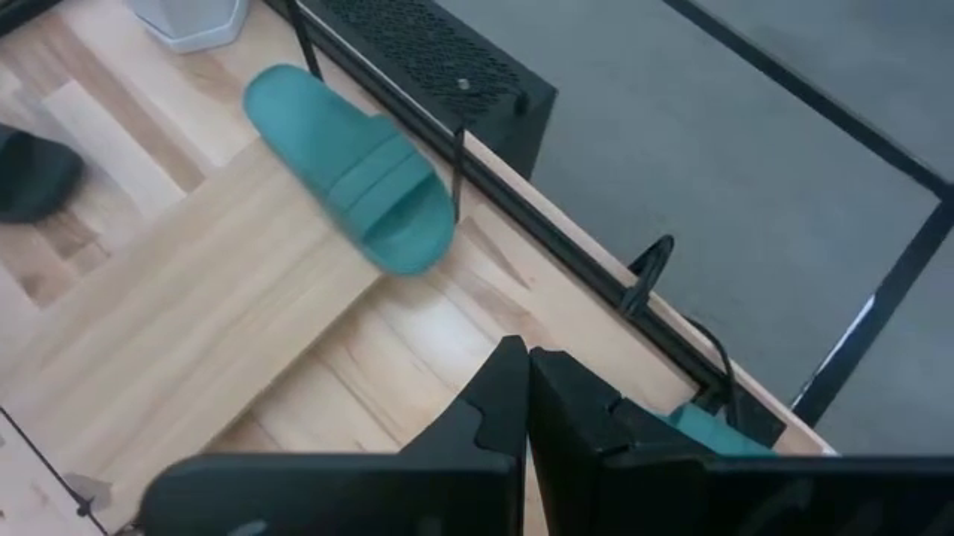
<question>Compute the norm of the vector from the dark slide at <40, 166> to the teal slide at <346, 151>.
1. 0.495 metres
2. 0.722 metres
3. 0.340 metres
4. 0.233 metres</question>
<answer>3</answer>
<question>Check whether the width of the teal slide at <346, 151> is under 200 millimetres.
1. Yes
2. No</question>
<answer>1</answer>
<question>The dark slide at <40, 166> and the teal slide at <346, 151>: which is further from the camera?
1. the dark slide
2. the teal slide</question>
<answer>1</answer>
